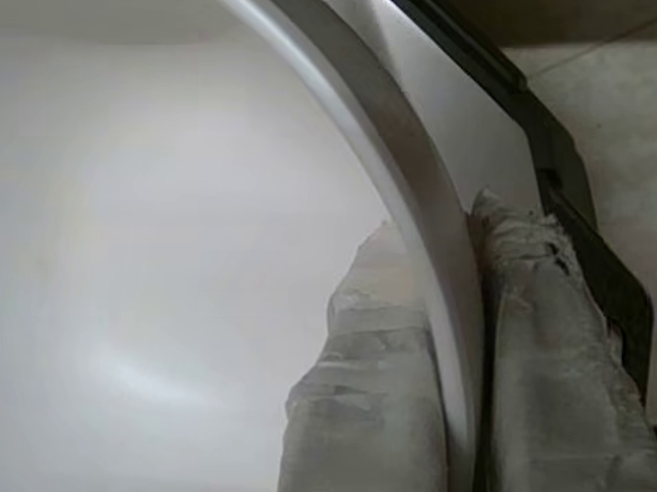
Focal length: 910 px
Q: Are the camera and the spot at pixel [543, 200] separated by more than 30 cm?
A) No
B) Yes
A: B)
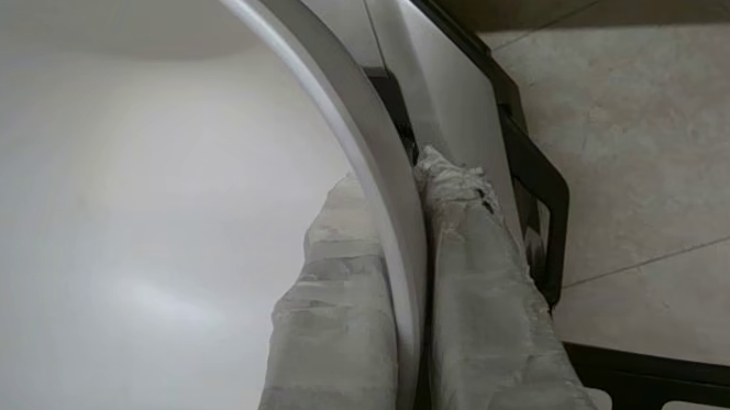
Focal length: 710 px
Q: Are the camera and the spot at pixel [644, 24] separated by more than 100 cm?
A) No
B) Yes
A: A)
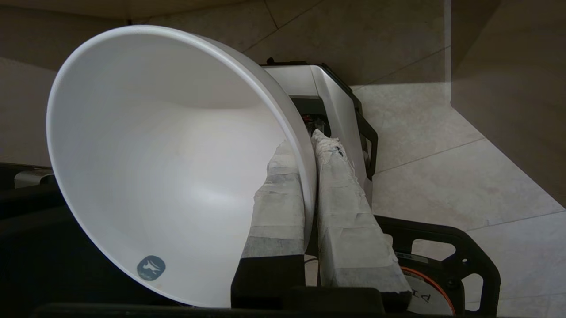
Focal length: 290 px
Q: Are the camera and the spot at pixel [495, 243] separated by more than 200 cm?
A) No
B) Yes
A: A)
